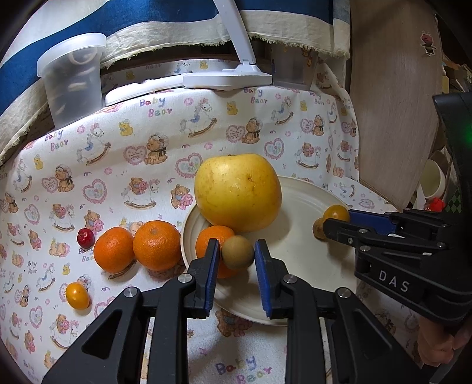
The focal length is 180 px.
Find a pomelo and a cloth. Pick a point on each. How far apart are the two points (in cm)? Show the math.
Pomelo: pixel (237, 192), depth ≈ 14.7 cm
Cloth: pixel (118, 165), depth ≈ 18.4 cm
Offset in the image plane ≈ 14.7 cm
Depth offset = 18.4 - 14.7 = 3.7 cm
Total distance = √(offset in the image plane² + depth offset²) = √(14.7² + 3.7²) = 15.2 cm
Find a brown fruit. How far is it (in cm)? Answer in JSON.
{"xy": [237, 252], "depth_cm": 11.5}
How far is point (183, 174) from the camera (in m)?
0.229
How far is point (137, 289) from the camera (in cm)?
6.6
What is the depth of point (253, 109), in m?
0.227
